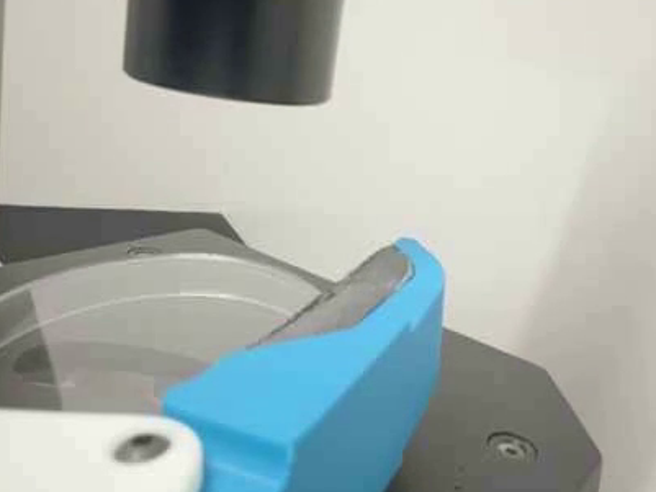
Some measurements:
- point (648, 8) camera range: 0.38 m
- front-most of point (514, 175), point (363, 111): point (514, 175)
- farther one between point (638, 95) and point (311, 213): point (311, 213)
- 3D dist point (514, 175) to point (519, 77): 0.07 m
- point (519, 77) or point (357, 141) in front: point (519, 77)
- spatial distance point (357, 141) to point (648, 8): 0.26 m
